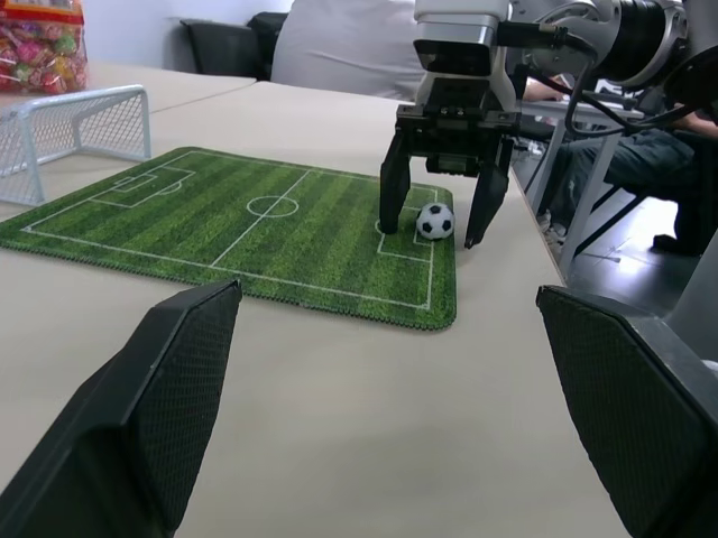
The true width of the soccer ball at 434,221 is 0.9 in.
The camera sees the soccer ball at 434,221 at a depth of 10.7 in.
